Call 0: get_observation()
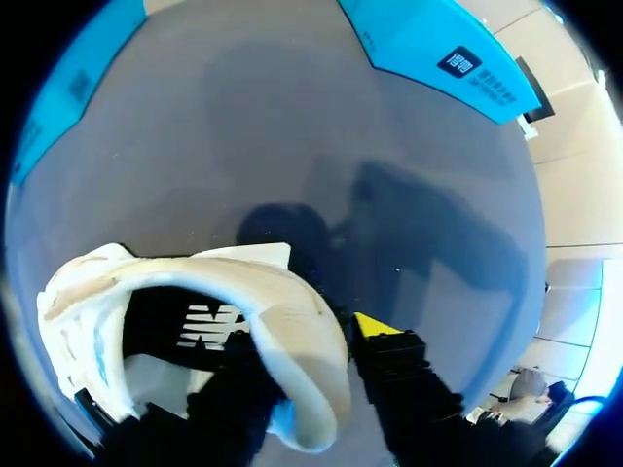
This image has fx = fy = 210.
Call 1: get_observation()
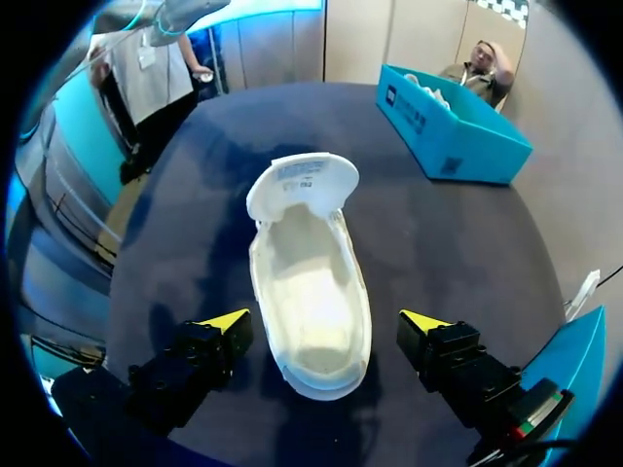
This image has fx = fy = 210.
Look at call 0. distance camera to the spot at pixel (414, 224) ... 19 cm
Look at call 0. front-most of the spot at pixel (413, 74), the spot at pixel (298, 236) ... The spot at pixel (298, 236)
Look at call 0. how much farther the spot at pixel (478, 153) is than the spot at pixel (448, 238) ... 3 cm
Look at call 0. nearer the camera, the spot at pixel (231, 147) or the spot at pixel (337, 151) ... The spot at pixel (231, 147)
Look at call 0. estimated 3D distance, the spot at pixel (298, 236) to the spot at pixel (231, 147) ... 9 cm
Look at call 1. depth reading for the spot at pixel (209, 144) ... 41 cm
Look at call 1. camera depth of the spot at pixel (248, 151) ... 38 cm
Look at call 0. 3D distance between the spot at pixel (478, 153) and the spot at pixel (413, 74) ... 16 cm
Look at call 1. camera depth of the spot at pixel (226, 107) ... 52 cm
